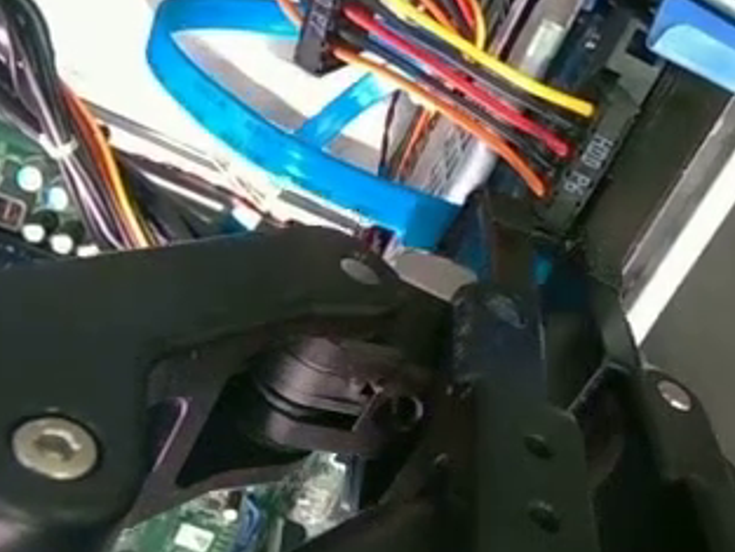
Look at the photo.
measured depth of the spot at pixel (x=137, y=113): 31.8 cm
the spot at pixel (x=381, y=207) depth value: 15.7 cm
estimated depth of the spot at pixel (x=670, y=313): 29.3 cm
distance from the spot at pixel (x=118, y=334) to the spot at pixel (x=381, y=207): 7.8 cm
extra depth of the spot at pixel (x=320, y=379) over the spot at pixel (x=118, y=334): 2.4 cm
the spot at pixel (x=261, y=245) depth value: 10.8 cm
